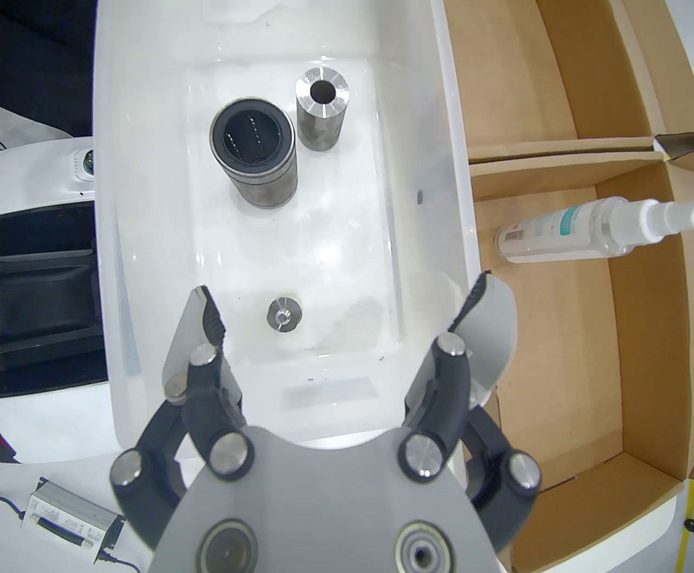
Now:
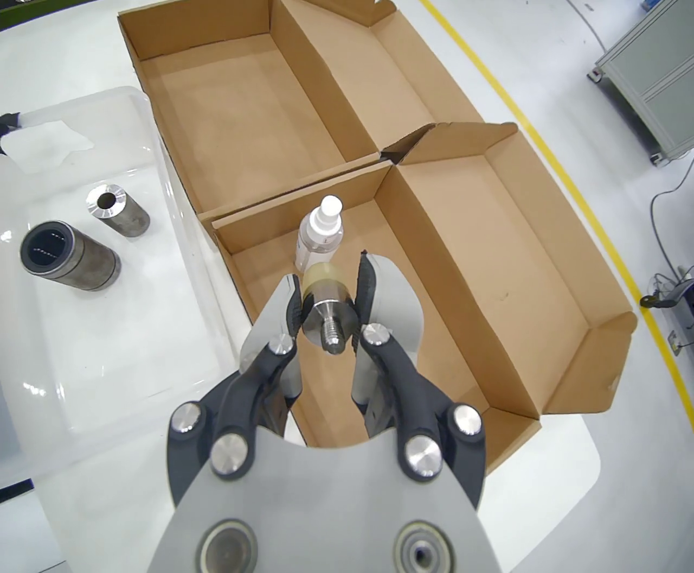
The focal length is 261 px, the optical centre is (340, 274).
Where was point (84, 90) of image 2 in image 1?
out of view
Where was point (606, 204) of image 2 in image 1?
out of view
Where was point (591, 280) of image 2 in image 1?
out of view
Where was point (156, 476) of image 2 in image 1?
[295, 436]
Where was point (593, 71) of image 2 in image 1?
out of view
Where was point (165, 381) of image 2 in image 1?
[325, 338]
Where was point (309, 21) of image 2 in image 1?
out of view
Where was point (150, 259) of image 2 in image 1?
[333, 186]
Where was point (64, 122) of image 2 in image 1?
out of view
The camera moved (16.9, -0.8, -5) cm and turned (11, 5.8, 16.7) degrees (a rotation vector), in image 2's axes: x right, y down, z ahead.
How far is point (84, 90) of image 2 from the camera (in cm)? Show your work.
In image 1: out of view, so can't triangulate
Estimated depth ≈ 32.5 cm
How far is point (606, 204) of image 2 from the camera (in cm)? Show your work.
In image 1: out of view, so can't triangulate
Estimated depth ≈ 136.2 cm
